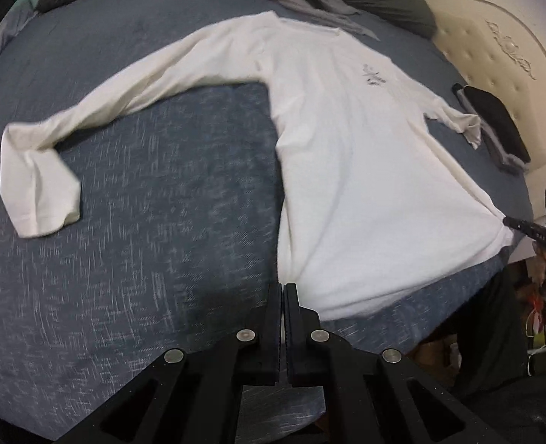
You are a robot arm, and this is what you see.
**Which sits in front relative to the camera, the white long-sleeved shirt at (355, 158) or the spot at pixel (369, 336)?**
Should be the spot at pixel (369, 336).

**What distance separates the blue bed cover at (147, 234) from the camera? I need it in centimeters.**
I'd say 18.1cm.

**How far does the spot at pixel (248, 262) lie from the point of view of this shot? I need it in centimeters.**
Depth: 19.9cm.

**Can you tell how far the spot at pixel (437, 119) is from the camera? I need it in centimeters.**
Somewhere near 44.1cm.

**What's the distance between the spot at pixel (239, 362) and the spot at pixel (437, 119)? I need it in centimeters.**
That's roughly 65.0cm.

